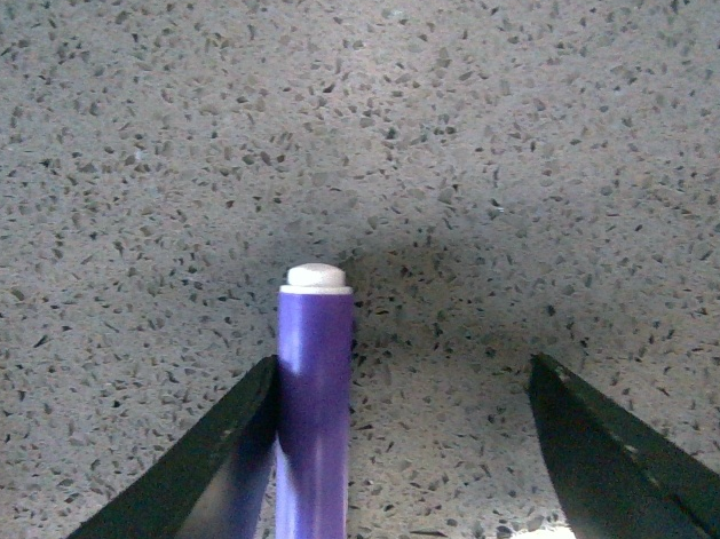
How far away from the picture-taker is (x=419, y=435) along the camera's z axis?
0.106 m

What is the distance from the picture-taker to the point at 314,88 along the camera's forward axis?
10.5 centimetres

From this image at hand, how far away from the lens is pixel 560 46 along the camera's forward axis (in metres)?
0.105

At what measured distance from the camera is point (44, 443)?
0.353 ft

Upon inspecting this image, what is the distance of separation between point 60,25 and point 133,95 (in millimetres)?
25

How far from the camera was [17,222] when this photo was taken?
108 millimetres

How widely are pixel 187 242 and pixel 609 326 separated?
0.100 m

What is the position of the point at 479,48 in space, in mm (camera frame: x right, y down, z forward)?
(27, -50, 105)

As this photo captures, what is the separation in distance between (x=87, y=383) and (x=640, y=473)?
0.114m

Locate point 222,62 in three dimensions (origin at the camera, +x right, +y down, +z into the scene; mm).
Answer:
(-32, -48, 106)

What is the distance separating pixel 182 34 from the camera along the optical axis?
0.107 metres

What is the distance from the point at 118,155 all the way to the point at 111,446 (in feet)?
0.228

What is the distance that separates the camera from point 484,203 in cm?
10.4

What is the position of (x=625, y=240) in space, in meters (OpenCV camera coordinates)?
(0.062, -0.007, 0.106)

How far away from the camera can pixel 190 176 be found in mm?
106

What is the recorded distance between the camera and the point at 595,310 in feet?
0.347

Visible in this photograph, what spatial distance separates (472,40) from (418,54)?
0.013 meters

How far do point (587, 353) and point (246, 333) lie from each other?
3.13 inches
